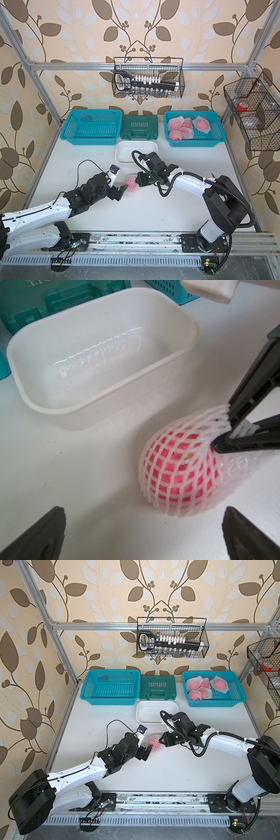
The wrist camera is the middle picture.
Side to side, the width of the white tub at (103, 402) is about 16.3 cm.
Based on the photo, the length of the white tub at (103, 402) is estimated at 23.9 cm.
